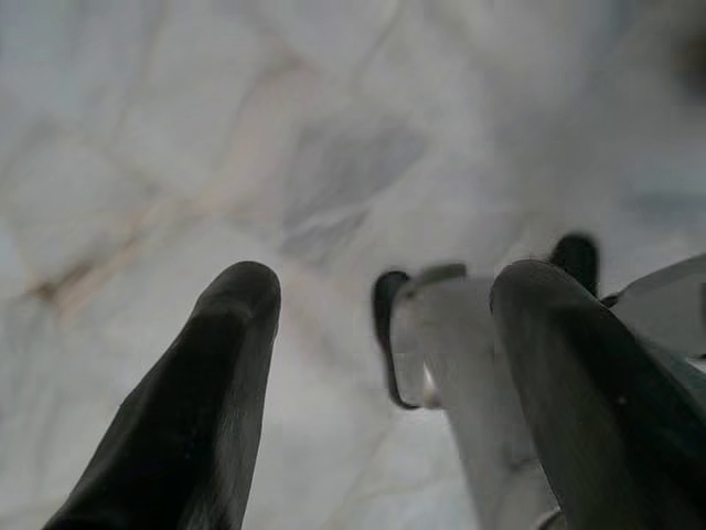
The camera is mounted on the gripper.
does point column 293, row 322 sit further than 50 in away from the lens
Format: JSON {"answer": false}
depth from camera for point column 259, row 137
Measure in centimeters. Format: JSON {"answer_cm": 60.0}
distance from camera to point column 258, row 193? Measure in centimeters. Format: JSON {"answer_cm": 61.0}
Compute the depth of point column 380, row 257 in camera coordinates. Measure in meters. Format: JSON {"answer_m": 0.621}
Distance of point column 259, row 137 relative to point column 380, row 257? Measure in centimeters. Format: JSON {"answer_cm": 23.0}
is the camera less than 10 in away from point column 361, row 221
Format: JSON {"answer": false}
